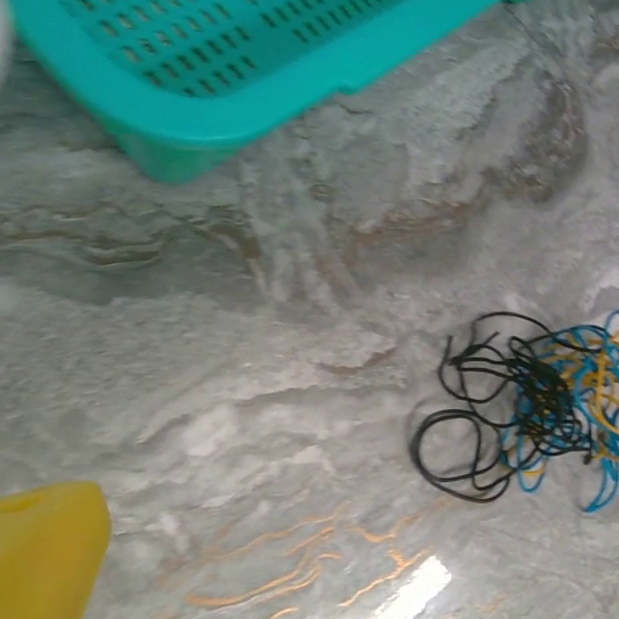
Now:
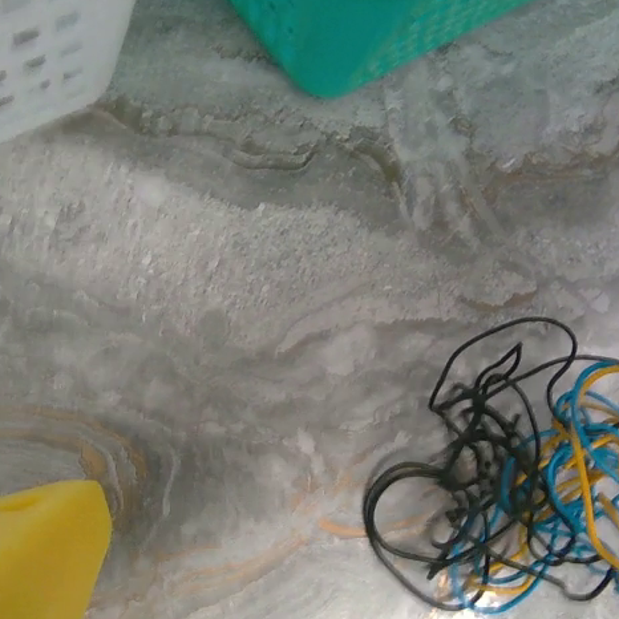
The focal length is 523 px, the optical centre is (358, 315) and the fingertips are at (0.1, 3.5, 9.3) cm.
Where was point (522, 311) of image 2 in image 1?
[381, 368]
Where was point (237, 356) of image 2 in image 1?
[98, 452]
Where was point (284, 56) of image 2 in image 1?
[132, 147]
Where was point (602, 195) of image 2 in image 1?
[462, 244]
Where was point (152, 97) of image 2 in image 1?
out of view
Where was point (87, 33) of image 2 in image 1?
out of view
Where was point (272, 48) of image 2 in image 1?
[120, 138]
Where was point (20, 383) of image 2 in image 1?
out of view
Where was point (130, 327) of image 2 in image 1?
out of view
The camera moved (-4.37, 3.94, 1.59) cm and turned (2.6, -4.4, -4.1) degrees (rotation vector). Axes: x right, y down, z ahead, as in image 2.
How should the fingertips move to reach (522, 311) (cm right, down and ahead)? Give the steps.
Match in image 1: (381, 368)
Lens distortion: small
Without the rotation = (381, 368) rotated by (-2.6, 4.4, 4.1) degrees = (417, 395)
Shift in x = 417 - 522 = -105 px
Pixels from centre = 417 - 358 = 59 px
Depth = (focal length * move right - pixels from centre * move ahead) / shift = (523 * (-4.37) - 59 * 1.59) / (-105) = (-2285.51 - 93.81) / (-105) = -2379.32 / (-105) = 22.7 cm
Right of the camera = (x - centre x) * depth / focal length = (522 - 358) * 22.7 / 523 = 7.1 cm
Down from the camera = (y - centre y) * depth / focal length = (311 - 315) * 22.7 / 523 = -0.2 cm
Offset = (right, down, depth) - fingertips = (7.1, -0.2, 22.7) - (0.1, 3.5, 9.3) = (7.0, -3.7, 13.4) cm
Between the fingers? no
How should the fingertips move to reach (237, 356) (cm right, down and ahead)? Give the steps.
Match in image 1: (98, 452)
Lens distortion: small
Without the rotation = (98, 452) rotated by (-2.6, 4.4, 4.1) degrees = (134, 455)
Shift in x = 134 - 237 = -103 px
Pixels from centre = 134 - 358 = -224 px
Depth = (focal length * move right - pixels from centre * move ahead) / shift = (523 * (-4.37) - (-224) * 1.59) / (-103) = (-2285.51 - (-356.16)) / (-103) = -1929.35 / (-103) = 18.7 cm
Right of the camera = (x - centre x) * depth / focal length = (237 - 358) * 18.7 / 523 = -4.3 cm
Down from the camera = (y - centre y) * depth / focal length = (356 - 315) * 18.7 / 523 = 1.5 cm
Offset = (right, down, depth) - fingertips = (-4.3, 1.5, 18.7) - (0.1, 3.5, 9.3) = (-4.4, -2.0, 9.4) cm
Between the fingers? no
